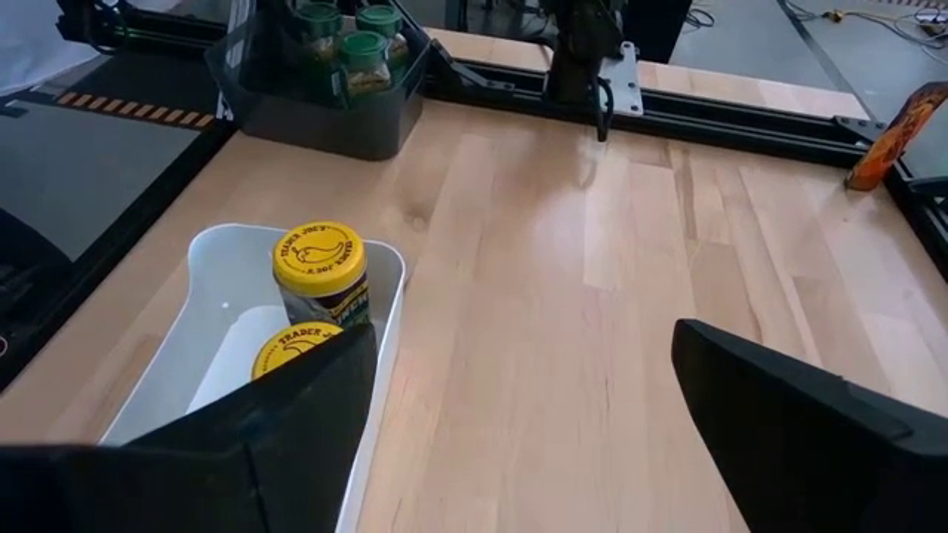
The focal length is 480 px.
If this scene were split into depth-ordered layers for compositing, would the layer for the small green-capped spice jar at (363, 43) sit below the layer for the yellow-capped spice jar at (320, 249)?
=> yes
With one ping from a sonar on the camera, would it pick up the echo off the small green-capped spice jar at (363, 43) after the one off the yellow-capped spice jar at (320, 249)?
=> yes
